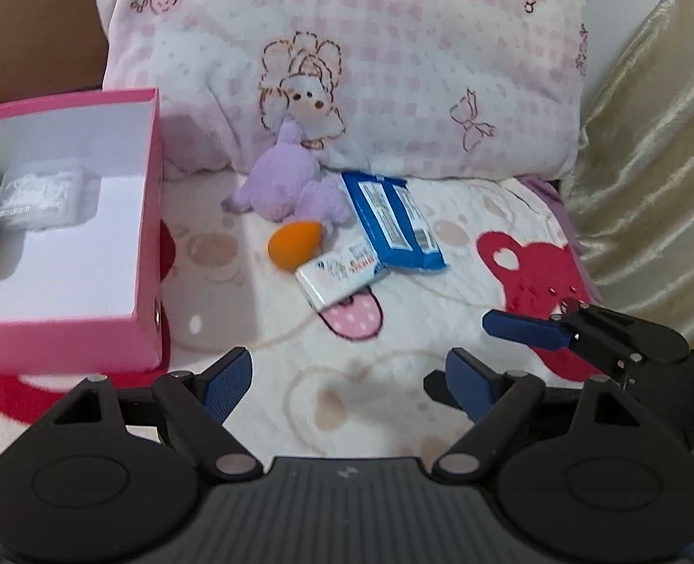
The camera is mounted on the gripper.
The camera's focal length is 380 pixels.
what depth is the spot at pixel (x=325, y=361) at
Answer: The scene depth at the spot at pixel (x=325, y=361) is 319 millimetres.
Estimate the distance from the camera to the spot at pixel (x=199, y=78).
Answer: From the viewpoint of this photo, the spot at pixel (x=199, y=78) is 296 millimetres away.
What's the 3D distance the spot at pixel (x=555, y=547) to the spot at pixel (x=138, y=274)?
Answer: The distance from the spot at pixel (x=555, y=547) to the spot at pixel (x=138, y=274) is 209 millimetres.
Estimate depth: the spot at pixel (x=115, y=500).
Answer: The distance between the lens and the spot at pixel (x=115, y=500) is 46 millimetres.
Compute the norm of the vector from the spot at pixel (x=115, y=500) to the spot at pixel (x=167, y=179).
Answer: The estimated distance from the spot at pixel (x=167, y=179) to the spot at pixel (x=115, y=500) is 365 millimetres.
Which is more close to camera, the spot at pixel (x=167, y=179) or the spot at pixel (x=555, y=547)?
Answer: In the depth comparison of the spot at pixel (x=167, y=179) and the spot at pixel (x=555, y=547), the closer one is the spot at pixel (x=555, y=547).
